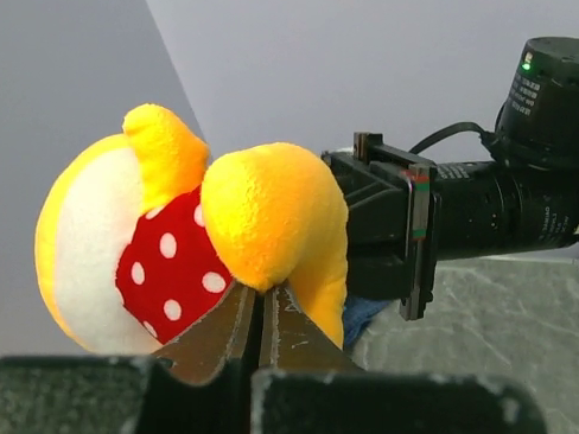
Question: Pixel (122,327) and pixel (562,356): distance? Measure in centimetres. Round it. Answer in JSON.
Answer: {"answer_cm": 54}

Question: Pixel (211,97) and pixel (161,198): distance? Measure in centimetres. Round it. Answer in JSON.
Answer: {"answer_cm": 70}

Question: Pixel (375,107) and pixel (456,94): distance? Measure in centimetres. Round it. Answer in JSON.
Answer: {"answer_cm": 12}

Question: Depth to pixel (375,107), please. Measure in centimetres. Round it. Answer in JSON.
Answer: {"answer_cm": 71}

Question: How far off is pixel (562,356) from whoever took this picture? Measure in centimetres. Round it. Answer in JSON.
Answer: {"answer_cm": 55}

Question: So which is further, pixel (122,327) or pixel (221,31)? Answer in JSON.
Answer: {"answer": "pixel (221,31)"}

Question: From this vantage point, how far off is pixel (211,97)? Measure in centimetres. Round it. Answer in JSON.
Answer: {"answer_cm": 84}

